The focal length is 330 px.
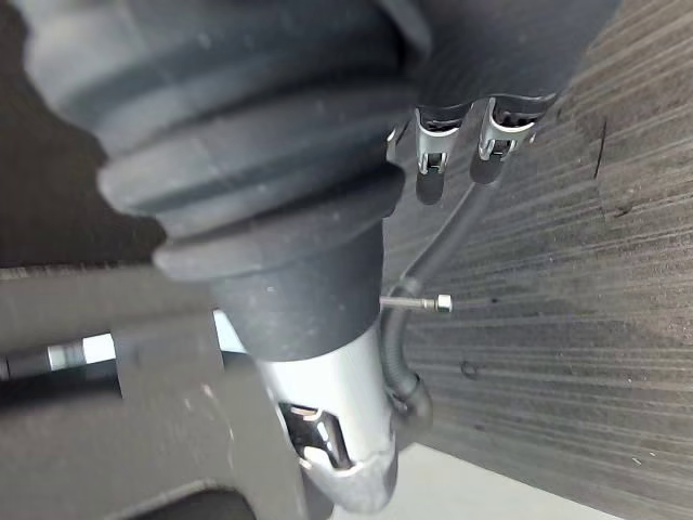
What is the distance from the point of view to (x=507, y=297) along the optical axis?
1.987 feet

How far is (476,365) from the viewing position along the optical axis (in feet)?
2.199

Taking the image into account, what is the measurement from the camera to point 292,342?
7.3cm

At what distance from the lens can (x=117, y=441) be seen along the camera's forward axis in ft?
0.378

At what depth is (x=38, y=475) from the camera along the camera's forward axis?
0.342ft

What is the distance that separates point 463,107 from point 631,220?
0.523 metres

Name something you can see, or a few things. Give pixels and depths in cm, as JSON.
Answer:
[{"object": "dark floor", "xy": [563, 326], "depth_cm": 54.4}]

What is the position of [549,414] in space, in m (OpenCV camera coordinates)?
(0.373, 0.249, 0.579)

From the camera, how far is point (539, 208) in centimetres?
54.5

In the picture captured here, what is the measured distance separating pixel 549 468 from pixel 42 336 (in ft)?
2.472

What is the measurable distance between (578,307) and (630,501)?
1.024 ft

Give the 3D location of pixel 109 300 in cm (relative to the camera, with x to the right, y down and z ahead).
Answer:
(-9.5, 1.1, 13.5)

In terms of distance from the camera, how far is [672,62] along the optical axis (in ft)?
1.321

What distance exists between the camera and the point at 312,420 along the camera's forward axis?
0.082 metres

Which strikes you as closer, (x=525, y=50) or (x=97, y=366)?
(x=525, y=50)

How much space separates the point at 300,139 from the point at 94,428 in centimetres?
12.6

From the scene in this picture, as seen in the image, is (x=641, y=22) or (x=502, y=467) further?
(x=502, y=467)

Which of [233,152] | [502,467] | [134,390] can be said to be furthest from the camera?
[502,467]
